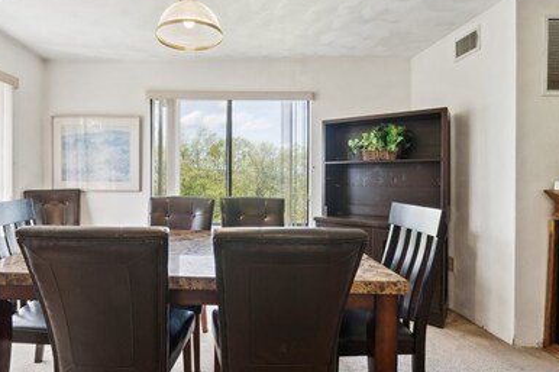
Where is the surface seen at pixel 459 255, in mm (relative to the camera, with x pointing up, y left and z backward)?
(-563, -1438, -3379)

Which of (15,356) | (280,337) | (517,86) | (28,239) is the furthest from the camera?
(517,86)

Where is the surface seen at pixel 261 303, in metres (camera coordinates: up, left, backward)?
(-0.39, 0.07, -1.27)

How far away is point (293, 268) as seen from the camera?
122 centimetres

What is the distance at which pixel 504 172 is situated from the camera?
2.90m

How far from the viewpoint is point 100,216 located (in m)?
3.74

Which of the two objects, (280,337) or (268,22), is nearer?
(280,337)

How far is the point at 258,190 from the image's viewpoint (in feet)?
13.4

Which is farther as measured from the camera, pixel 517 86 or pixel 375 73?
pixel 375 73

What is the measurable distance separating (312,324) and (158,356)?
555mm

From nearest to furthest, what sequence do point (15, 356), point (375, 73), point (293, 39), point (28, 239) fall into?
point (28, 239)
point (15, 356)
point (293, 39)
point (375, 73)

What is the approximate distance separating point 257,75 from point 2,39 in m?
2.41

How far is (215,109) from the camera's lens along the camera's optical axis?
393 cm

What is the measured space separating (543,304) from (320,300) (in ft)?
7.59

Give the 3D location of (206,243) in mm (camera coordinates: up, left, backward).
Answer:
(-322, 430, -2059)

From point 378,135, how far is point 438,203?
2.48 ft

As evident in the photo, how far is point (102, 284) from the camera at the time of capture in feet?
3.80

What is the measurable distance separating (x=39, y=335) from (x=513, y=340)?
2.95 m

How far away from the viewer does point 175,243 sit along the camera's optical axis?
2.04 meters

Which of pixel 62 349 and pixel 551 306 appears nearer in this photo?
pixel 62 349

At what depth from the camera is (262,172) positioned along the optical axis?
407cm

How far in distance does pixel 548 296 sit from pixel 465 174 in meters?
1.00

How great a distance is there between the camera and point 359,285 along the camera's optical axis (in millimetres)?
1487
